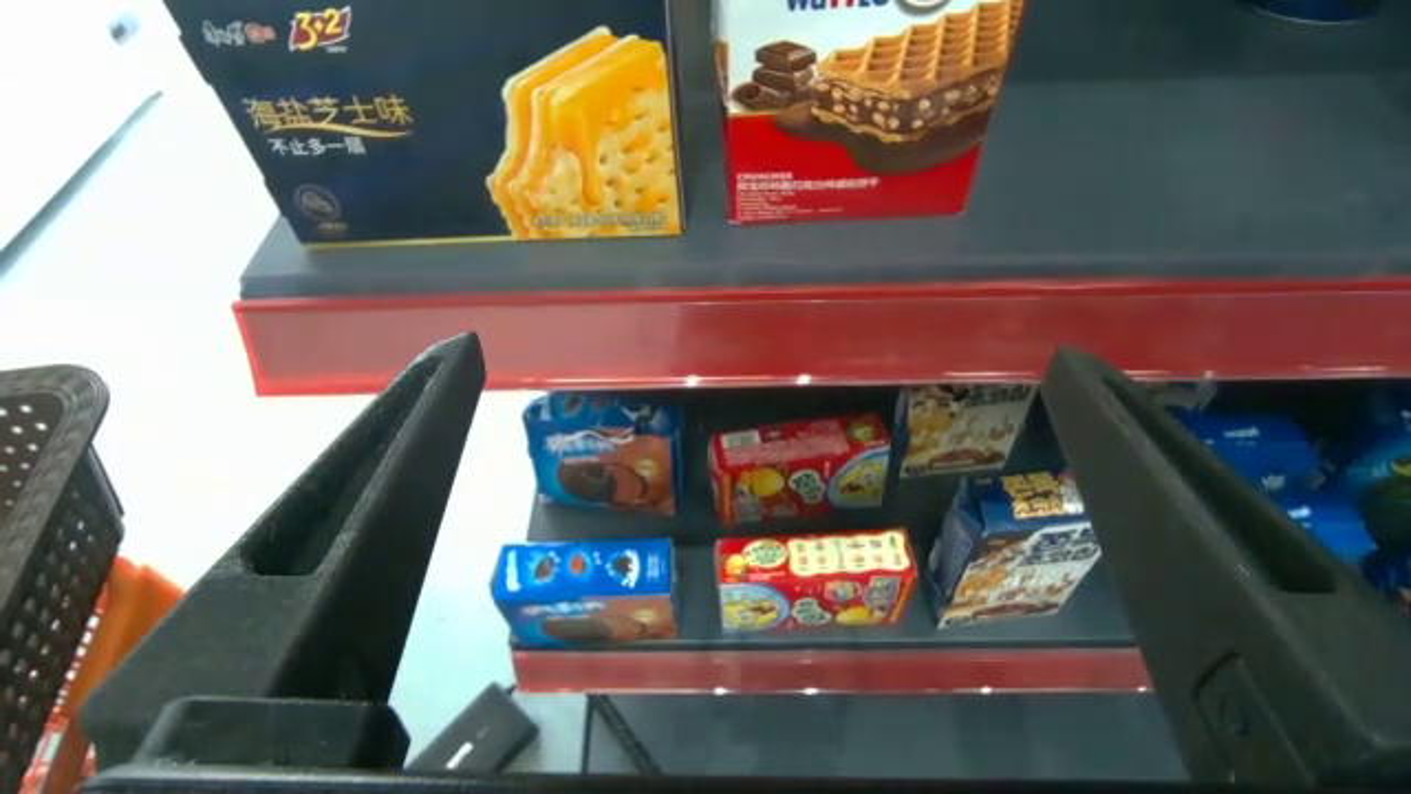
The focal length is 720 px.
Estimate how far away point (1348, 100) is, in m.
0.328
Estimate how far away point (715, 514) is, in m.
0.629
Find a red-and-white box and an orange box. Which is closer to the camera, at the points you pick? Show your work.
Red-and-white box: at (860, 78), depth ≈ 22.8 cm
Orange box: at (801, 581), depth ≈ 53.1 cm
Comparison: 22.8 < 53.1
Closer: red-and-white box
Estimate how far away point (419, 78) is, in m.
0.225
